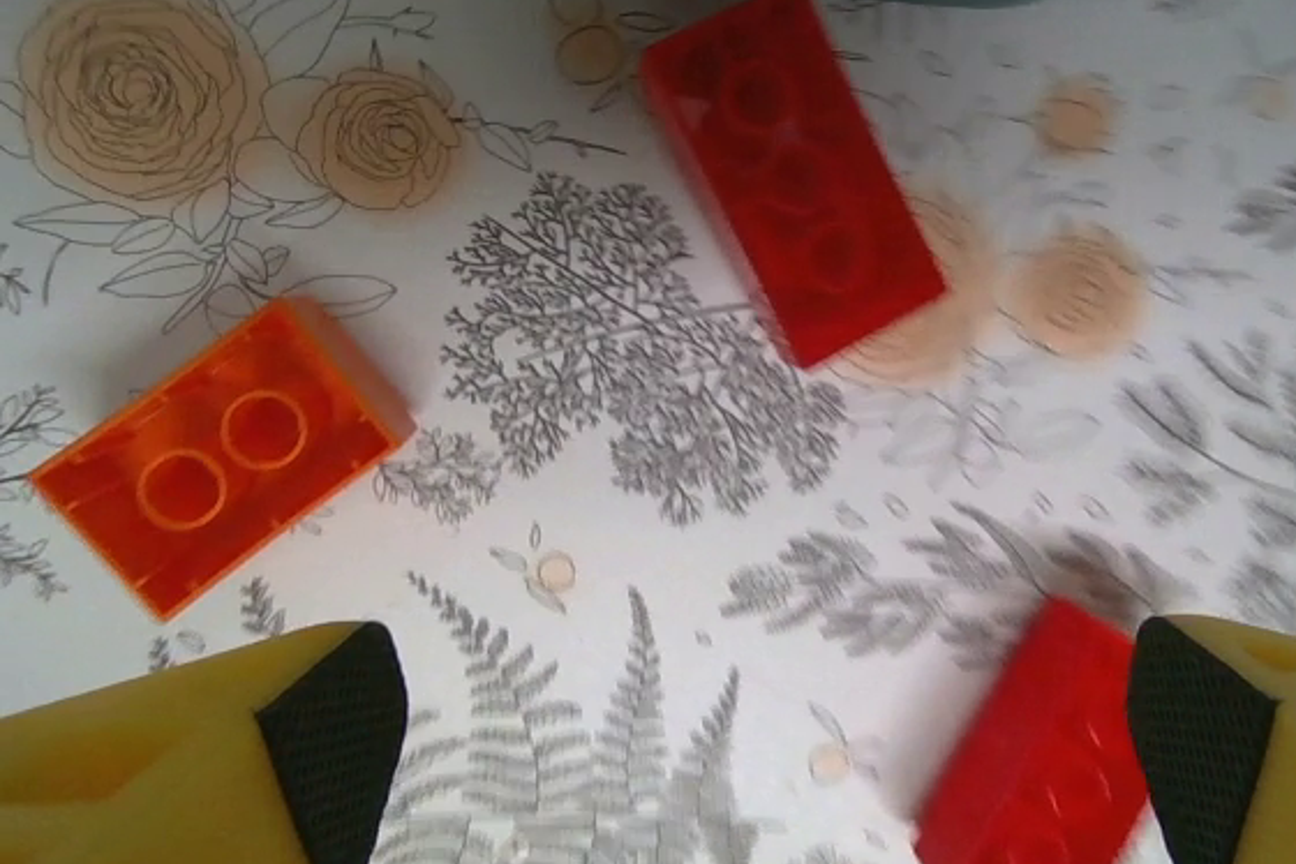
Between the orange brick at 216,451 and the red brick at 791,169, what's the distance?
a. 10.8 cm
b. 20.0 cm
a
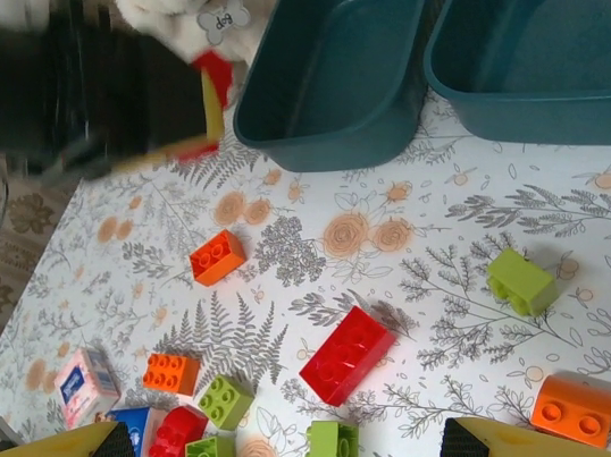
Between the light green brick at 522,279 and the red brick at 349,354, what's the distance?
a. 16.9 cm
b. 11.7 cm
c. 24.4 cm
b
